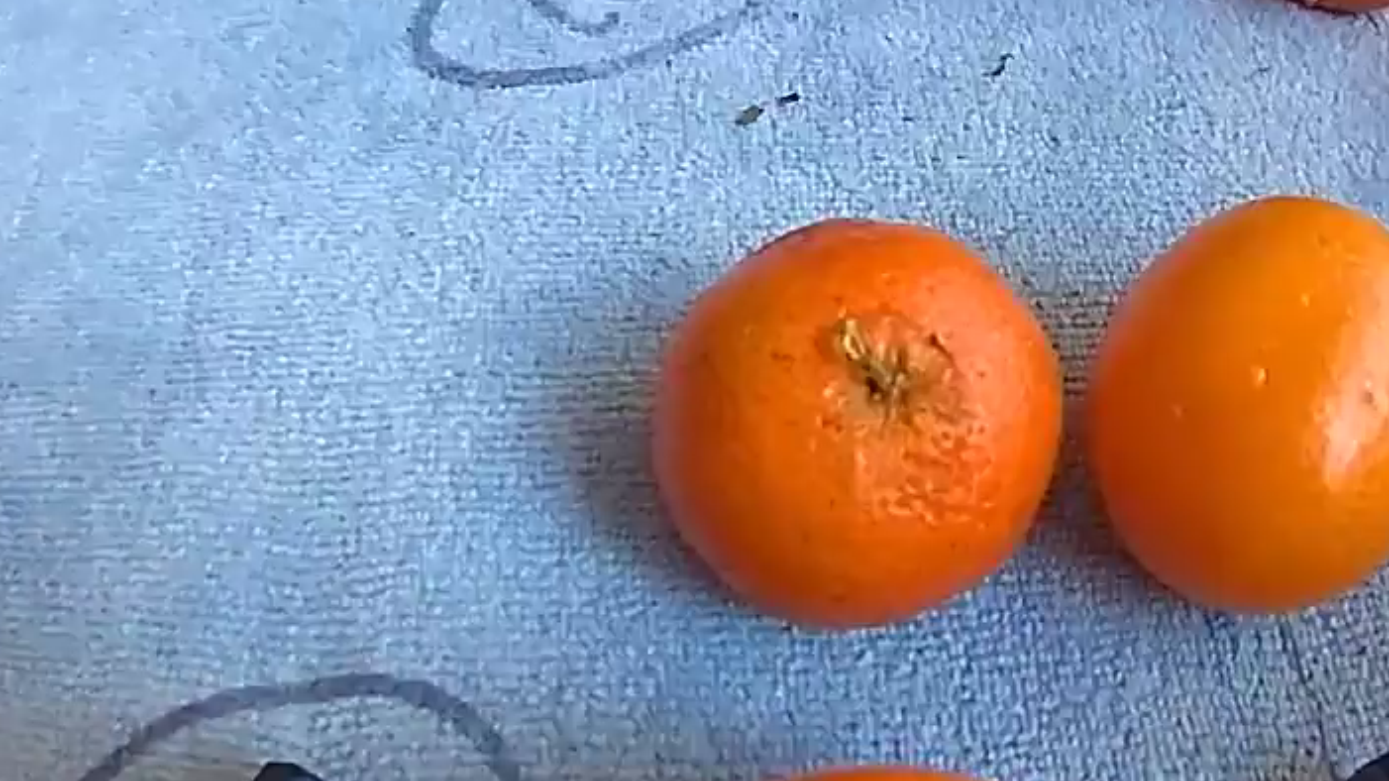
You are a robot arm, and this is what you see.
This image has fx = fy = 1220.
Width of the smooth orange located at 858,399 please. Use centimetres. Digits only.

3.7

